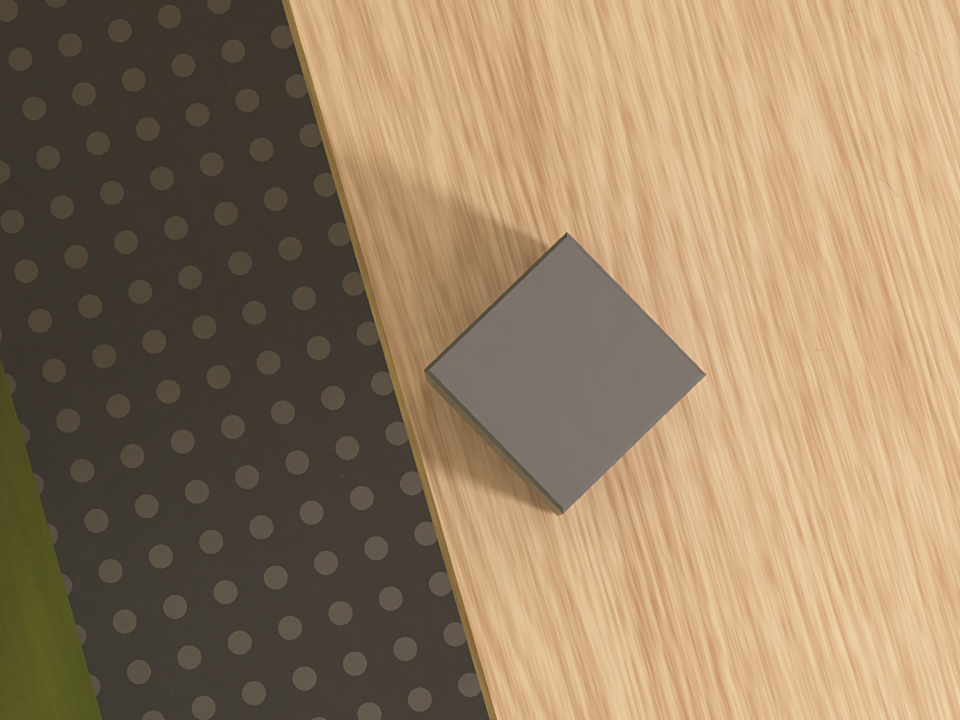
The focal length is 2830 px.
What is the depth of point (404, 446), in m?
1.490
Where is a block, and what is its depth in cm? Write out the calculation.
Location: (563, 374)
Edges: (489, 445), (636, 303)
Apparent size = √((636 − 489)² + (445 − 303)²) = 204 px
Actual size ≈ 5.2 cm
Distance = focal length × actual size ÷ apparent size = 2830 × 5.2 ÷ 204 = 72.1 cm
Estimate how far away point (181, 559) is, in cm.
148.6
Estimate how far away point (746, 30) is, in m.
0.779
